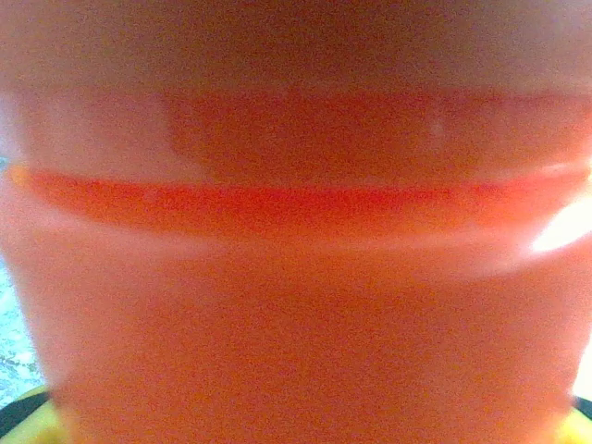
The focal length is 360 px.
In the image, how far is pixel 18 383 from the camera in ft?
1.066

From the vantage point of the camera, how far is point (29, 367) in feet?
1.108

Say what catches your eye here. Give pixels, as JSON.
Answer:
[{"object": "bottle", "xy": [296, 305]}]
